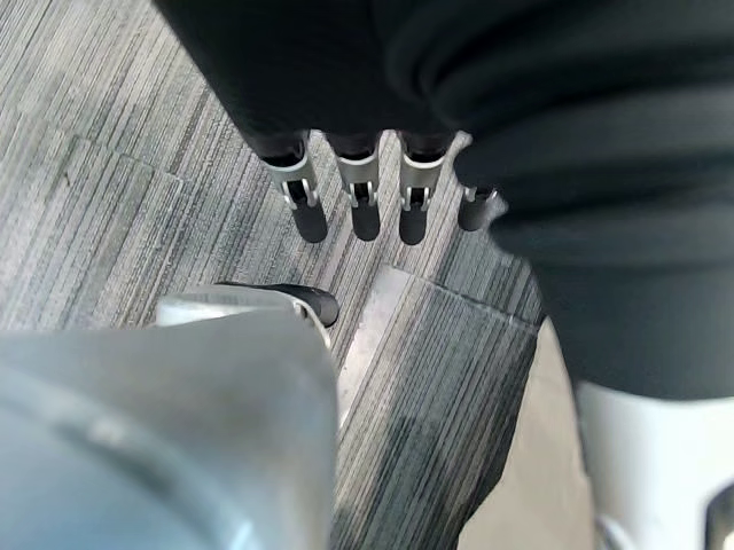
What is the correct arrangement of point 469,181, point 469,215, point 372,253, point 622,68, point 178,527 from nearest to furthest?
point 622,68 → point 469,181 → point 178,527 → point 469,215 → point 372,253

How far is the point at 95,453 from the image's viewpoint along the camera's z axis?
0.311 ft

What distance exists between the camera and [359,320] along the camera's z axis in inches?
21.20

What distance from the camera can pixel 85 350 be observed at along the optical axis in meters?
0.122

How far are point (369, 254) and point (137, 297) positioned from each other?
0.340 m

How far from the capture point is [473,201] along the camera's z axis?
0.496 ft

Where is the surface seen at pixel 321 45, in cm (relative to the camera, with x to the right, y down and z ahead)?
(-1.0, -4.2, 6.1)

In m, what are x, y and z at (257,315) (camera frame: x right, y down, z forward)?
(-0.071, 0.018, 0.208)

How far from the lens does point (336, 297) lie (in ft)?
1.750

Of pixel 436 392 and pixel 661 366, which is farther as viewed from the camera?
pixel 436 392

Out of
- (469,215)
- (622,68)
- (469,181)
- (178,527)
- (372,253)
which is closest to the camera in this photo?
(622,68)

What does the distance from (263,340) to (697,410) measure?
6.81 inches

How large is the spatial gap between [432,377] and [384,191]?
11.92 inches

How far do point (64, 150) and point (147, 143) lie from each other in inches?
4.33

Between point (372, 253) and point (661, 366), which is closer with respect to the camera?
point (661, 366)

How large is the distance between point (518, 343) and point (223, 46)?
585 millimetres

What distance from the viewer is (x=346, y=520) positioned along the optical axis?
1.795ft

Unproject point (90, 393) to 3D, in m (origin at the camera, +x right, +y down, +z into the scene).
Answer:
(-0.086, 0.032, 0.105)

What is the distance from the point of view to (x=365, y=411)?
21.37 inches

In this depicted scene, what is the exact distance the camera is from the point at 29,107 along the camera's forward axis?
473 mm

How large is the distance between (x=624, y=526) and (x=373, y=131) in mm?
100

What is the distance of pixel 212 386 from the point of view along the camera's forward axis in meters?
0.132

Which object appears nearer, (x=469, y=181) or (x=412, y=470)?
(x=469, y=181)
